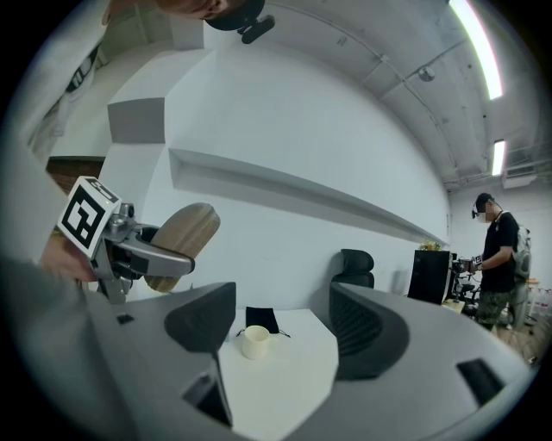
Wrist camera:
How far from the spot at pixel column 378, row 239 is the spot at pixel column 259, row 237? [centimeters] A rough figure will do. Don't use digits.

one hundred eight centimetres

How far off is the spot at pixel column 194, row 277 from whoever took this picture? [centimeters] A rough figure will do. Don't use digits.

fifty-seven centimetres

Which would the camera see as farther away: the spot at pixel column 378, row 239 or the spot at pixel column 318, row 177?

the spot at pixel column 378, row 239

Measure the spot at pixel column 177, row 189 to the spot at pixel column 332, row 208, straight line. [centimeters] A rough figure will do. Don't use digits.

ninety-seven centimetres

